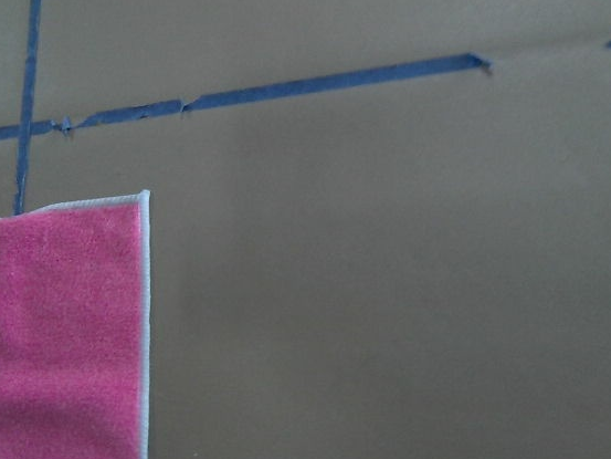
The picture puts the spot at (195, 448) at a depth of 29 cm.
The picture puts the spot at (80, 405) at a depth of 31 cm.
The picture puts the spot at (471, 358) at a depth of 26 cm.
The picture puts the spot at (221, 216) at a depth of 32 cm.
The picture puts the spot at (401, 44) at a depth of 31 cm.
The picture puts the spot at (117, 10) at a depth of 37 cm.
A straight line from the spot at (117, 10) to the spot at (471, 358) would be 33 cm long.
